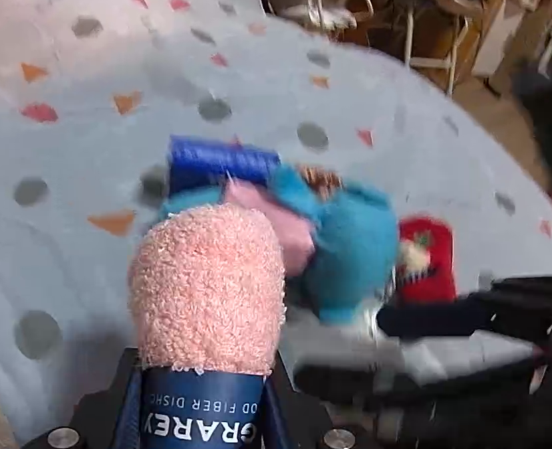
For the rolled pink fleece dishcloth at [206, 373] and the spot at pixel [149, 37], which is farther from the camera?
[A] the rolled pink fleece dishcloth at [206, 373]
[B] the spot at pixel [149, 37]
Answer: [B] the spot at pixel [149, 37]
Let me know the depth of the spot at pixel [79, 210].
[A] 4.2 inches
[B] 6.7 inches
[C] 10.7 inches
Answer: [C] 10.7 inches
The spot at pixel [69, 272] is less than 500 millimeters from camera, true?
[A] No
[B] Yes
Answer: [B] Yes
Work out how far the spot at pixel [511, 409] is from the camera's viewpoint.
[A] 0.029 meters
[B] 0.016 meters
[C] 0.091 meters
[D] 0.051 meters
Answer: [C] 0.091 meters
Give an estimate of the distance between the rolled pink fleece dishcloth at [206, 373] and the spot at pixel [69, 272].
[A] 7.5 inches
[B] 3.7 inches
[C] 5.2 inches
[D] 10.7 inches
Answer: [A] 7.5 inches
